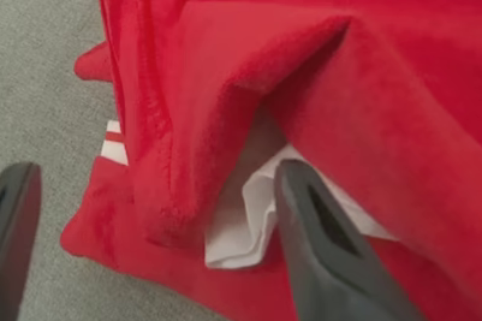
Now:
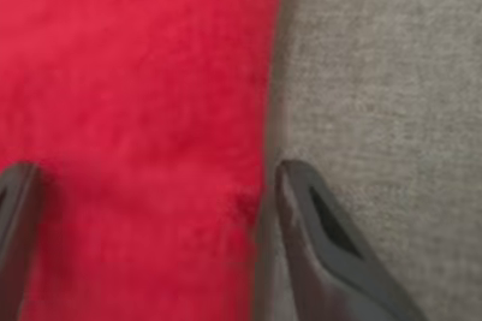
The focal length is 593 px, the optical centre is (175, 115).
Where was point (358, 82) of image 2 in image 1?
out of view
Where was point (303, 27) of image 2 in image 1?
out of view
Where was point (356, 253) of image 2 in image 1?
on the gripper
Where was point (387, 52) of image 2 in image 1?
out of view
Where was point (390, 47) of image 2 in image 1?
out of view
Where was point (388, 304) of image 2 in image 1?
on the gripper
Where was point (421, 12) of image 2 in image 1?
out of view
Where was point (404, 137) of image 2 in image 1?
out of view
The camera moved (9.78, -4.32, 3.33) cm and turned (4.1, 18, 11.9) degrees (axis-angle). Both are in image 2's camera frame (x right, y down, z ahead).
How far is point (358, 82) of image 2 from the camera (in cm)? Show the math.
Match in image 1: out of view, so can't triangulate
Depth by eye ≈ 11.6 cm
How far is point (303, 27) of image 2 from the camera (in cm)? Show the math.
Match in image 1: out of view, so can't triangulate
Depth by eye ≈ 12.7 cm
